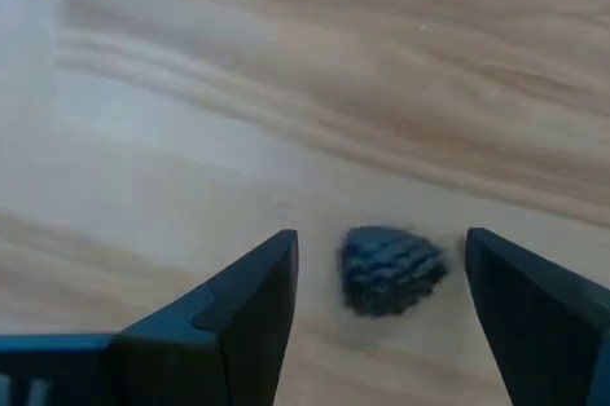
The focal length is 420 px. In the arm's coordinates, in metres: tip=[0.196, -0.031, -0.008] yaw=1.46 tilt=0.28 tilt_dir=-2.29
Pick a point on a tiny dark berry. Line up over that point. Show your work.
Tiny dark berry: pixel (387, 272)
Where the gripper would land: (385, 244)
Error right in the image ~ 0.001 m
Error up in the image ~ -0.007 m
Image right, in the arm's axes = (cos(yaw), sin(yaw)) = (cos(1.46), sin(1.46)) = (0.111, 0.994)
Image up, in the arm's axes = (-sin(yaw), cos(yaw)) = (-0.994, 0.111)
Move = error right * image right + error up * image up = 0.001 * (0.111, 0.994) + (-0.007) * (-0.994, 0.111) = (0.007, 0.000) m
Goal = tip + move = (0.196, -0.031) + (0.007, 0.000) = (0.203, -0.031) m
Distance to move = sqrt(0.007**2 + 0.000**2) = 0.007 m
Lined up before the move (within 0.02 m)? 0.007 < 0.02, so yes
